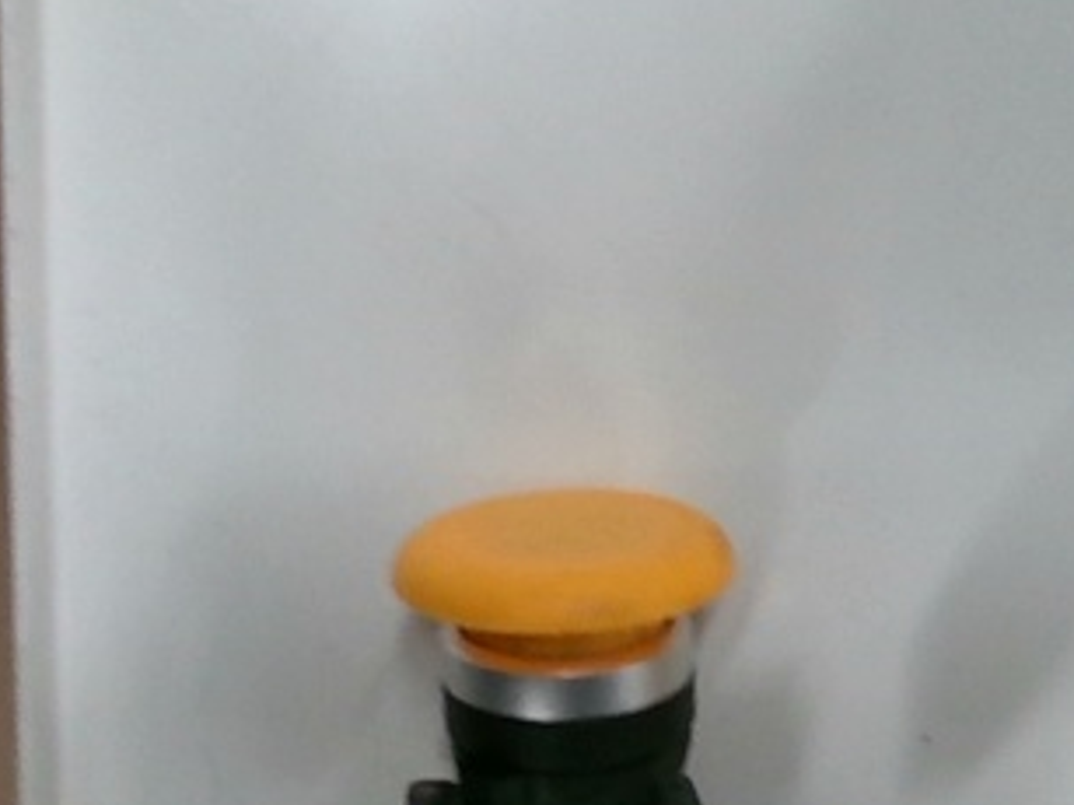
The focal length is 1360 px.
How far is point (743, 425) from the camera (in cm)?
21.5
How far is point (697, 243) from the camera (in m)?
0.209
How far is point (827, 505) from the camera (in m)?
0.217
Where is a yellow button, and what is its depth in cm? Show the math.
Location: (543, 575)
Opposite edges: (401, 591), (732, 561)
Size in pixels = sqrt((732 - 401)^2 + (591 - 561)^2) = 332 px
Physical size ≈ 4.9 cm
Depth = focal length * physical size / size in pixels = 1360 * 4.9 / 332 = 20.1 cm
